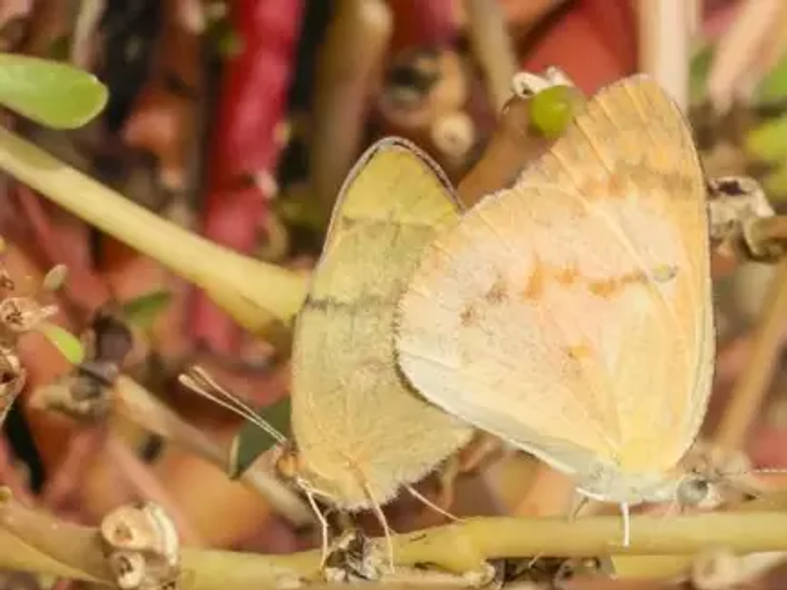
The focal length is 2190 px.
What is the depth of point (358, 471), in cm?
11.5
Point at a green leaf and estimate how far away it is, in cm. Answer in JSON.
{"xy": [259, 436], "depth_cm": 11.7}
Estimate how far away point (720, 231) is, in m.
0.118
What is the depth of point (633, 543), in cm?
10.2
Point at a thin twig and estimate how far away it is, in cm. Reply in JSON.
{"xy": [784, 282], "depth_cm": 13.8}
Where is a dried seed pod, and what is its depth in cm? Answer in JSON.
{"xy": [749, 222], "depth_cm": 11.7}
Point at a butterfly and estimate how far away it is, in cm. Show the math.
Pixel: (578, 304)
Endpoints: (549, 463), (626, 78)
Apparent size = sqrt((626 - 549)^2 + (463 - 78)^2) = 393 px
Actual size: about 2.1 cm
Depth = focal length * actual size / apparent size = 2190 * 2.1 / 393 = 11.7 cm
